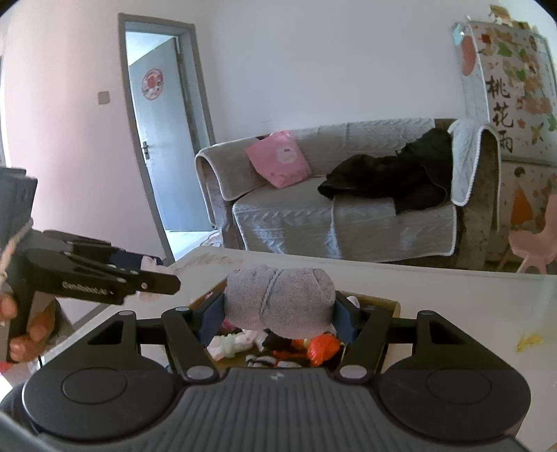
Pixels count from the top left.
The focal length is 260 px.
With the spot at <117, 96> set to zero depth, the spot at <255, 97> sits at 57 centimetres.
From where the picture was taken, the spot at <125, 167> is about 141 centimetres away.
Relative to the camera, the spot at <234, 45> sits at a depth of 165 centimetres.
